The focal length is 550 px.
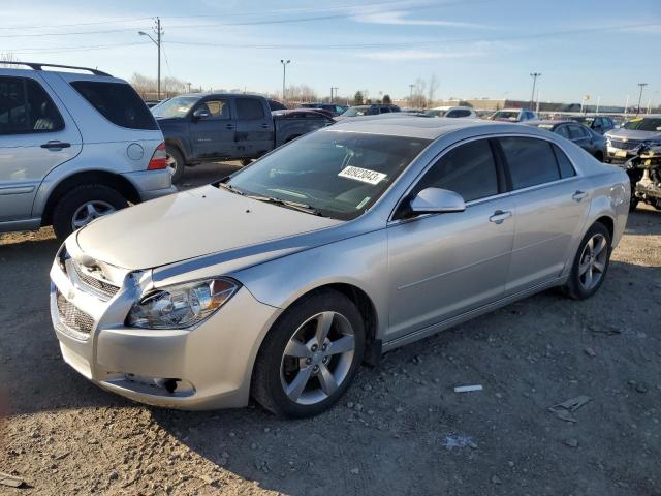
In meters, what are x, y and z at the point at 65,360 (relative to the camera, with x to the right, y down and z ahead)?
(-1.51, 0.64, 3.13)

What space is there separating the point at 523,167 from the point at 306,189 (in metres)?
1.81

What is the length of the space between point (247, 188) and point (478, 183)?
5.55ft

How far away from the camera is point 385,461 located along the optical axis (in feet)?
9.28

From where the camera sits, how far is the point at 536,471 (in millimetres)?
2807

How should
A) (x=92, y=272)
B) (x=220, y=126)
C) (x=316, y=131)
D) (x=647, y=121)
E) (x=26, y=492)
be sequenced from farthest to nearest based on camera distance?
(x=647, y=121) > (x=220, y=126) > (x=316, y=131) > (x=92, y=272) > (x=26, y=492)

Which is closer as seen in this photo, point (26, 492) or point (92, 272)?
point (26, 492)

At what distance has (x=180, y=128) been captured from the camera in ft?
37.1

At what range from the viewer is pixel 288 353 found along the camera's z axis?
295cm

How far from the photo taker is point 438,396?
3.46 metres

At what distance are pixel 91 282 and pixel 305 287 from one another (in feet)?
3.82

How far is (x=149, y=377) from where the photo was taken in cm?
273

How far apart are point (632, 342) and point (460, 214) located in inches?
75.9

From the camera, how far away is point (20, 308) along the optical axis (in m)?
4.46

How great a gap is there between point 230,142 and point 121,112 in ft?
19.8

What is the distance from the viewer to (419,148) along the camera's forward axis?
3.73 meters

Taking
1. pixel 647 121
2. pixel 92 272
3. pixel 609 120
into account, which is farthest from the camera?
pixel 609 120

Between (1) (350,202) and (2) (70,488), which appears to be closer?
(2) (70,488)

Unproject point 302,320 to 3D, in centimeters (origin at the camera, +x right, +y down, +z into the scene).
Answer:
(-15, 39, 293)

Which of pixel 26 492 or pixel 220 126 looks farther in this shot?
pixel 220 126

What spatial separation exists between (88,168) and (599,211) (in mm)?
5039

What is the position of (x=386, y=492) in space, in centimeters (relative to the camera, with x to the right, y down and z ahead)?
(27, 116, 262)

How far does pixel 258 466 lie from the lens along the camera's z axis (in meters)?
2.74
